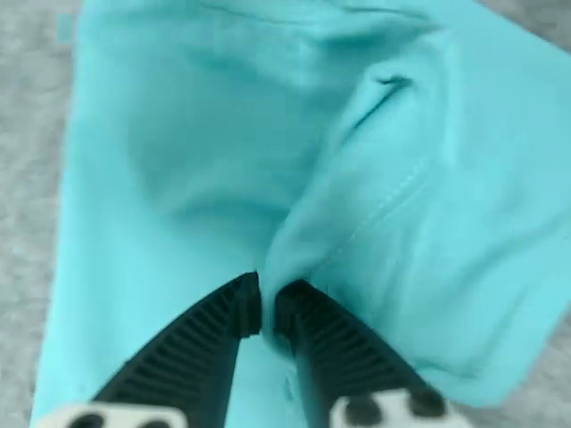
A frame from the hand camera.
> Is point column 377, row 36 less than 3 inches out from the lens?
No
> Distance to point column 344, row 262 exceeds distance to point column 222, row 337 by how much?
1.6 inches
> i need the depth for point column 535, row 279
5.3 inches
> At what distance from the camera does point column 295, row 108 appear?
5.5 inches
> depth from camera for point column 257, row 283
4.9 inches
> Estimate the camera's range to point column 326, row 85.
5.4 inches
